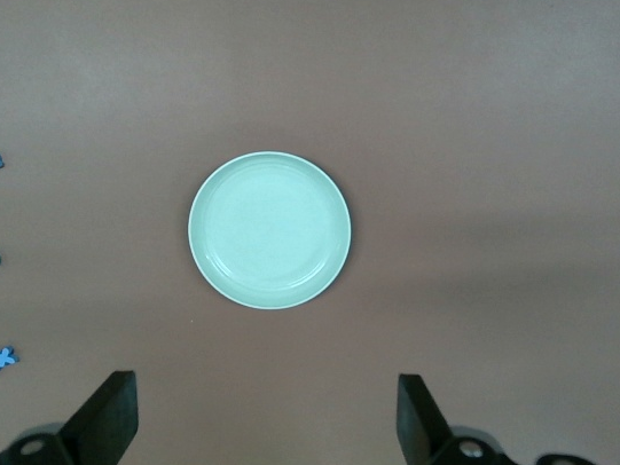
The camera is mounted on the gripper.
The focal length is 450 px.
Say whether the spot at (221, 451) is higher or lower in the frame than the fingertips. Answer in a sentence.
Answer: In the frame, the spot at (221, 451) appears lower than the fingertips.
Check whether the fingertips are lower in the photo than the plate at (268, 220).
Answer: Yes.
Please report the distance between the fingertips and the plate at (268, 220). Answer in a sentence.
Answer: Measured at the fingertips, my distance to the plate is 40.3cm.
